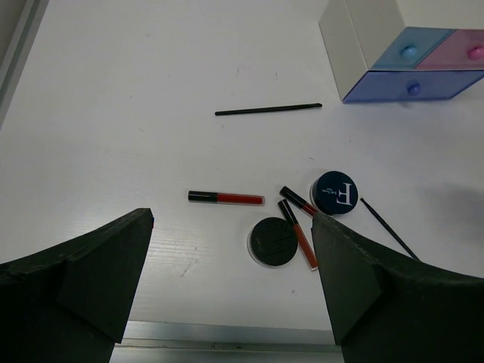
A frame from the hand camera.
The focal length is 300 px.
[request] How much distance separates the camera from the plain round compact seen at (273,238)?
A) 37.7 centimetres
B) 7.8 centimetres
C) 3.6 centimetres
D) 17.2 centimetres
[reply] A) 37.7 centimetres
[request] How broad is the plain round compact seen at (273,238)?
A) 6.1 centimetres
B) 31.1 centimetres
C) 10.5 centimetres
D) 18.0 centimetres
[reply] A) 6.1 centimetres
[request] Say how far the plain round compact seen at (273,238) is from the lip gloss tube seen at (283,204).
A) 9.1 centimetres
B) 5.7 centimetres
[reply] B) 5.7 centimetres
